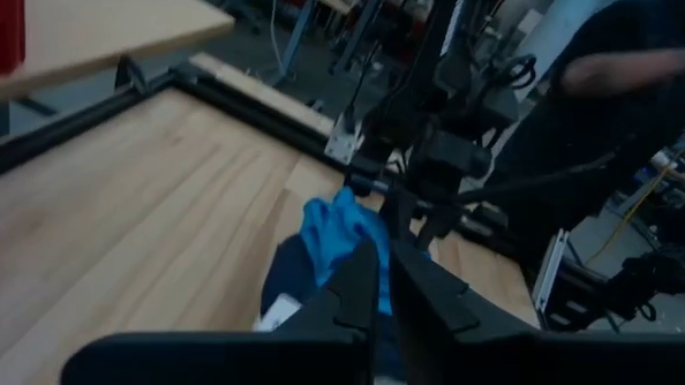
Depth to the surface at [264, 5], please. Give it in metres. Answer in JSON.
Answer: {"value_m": 3.707}
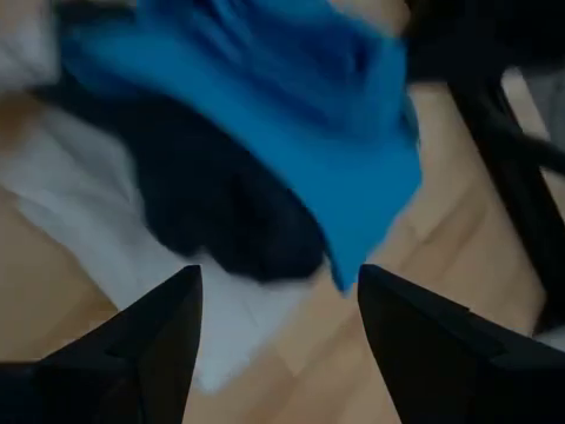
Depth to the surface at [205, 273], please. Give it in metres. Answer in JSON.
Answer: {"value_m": 0.251}
